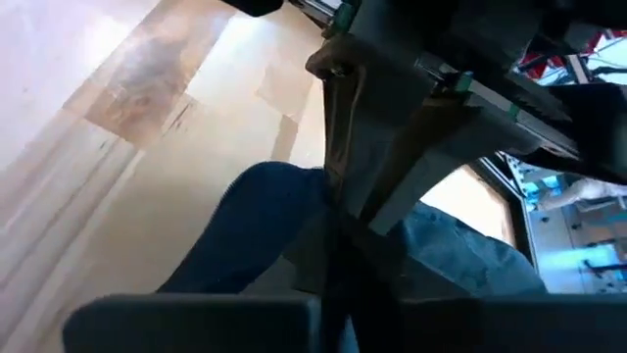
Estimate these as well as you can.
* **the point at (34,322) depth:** 13.7 centimetres
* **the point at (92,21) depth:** 19.5 centimetres
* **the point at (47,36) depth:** 17.7 centimetres
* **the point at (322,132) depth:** 29.5 centimetres
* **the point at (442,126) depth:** 10.3 centimetres
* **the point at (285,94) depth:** 28.1 centimetres
